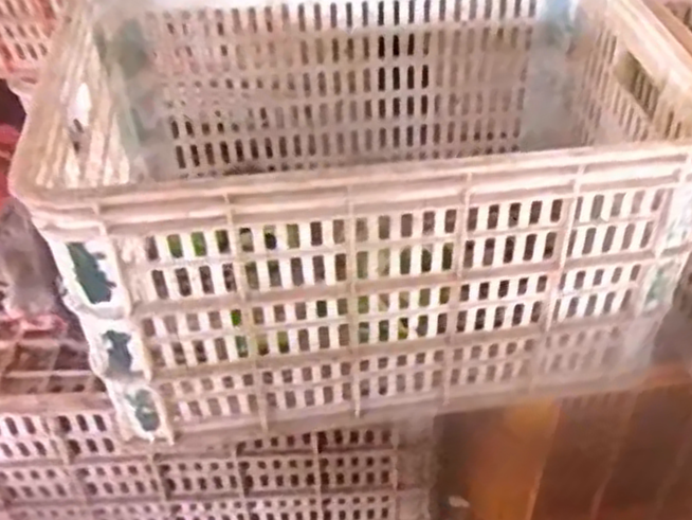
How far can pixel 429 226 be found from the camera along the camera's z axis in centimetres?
56.1

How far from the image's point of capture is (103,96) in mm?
731

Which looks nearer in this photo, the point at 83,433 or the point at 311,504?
the point at 83,433

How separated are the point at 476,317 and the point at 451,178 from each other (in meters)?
0.151

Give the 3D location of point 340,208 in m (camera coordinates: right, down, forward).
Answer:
(-0.003, -0.036, 0.541)

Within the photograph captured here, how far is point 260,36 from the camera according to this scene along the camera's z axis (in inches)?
31.85

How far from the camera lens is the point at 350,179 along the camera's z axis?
0.524 metres

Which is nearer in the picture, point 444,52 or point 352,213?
point 352,213

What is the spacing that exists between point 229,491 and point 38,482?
190 mm

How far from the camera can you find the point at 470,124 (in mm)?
899

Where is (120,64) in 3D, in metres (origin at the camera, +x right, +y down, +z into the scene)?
(-0.218, -0.192, 0.787)

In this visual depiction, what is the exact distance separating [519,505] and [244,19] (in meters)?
0.608

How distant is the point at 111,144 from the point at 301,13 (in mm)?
227

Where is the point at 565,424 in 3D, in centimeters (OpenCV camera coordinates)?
(24.4, 18.1, 85.0)

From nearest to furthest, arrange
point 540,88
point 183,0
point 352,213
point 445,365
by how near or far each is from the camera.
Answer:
point 352,213, point 445,365, point 183,0, point 540,88

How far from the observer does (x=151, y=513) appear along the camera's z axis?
2.876ft

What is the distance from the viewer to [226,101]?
862 mm

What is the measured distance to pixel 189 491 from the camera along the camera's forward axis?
86.1cm

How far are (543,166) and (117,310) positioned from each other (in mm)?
321

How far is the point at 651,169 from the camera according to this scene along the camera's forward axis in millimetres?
544

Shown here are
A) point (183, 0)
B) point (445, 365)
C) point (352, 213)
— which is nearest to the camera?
point (352, 213)

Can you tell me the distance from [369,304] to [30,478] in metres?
0.442

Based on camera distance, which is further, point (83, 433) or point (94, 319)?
point (83, 433)
